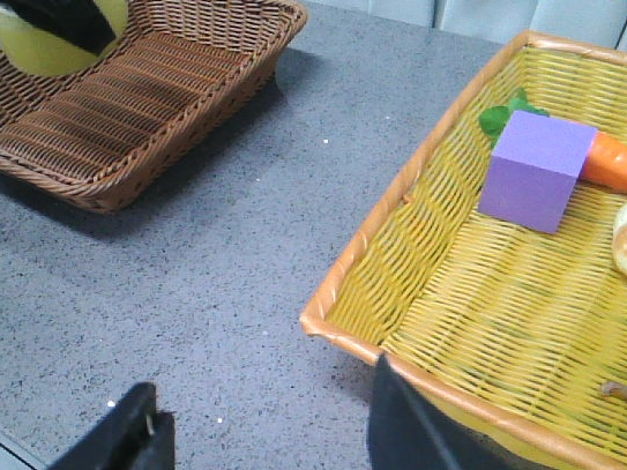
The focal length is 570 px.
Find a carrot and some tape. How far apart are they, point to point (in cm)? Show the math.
Carrot: at (612, 156), depth ≈ 44.4 cm
Tape: at (42, 39), depth ≈ 42.9 cm
Offset across the image ≈ 44.4 cm
Depth offset = 44.4 - 42.9 = 1.5 cm
Straight-line distance = √(offset across the image² + depth offset²) = √(44.4² + 1.5²) = 44.4 cm
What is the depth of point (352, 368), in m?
0.38
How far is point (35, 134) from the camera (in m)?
0.56
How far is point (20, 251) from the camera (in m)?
0.47
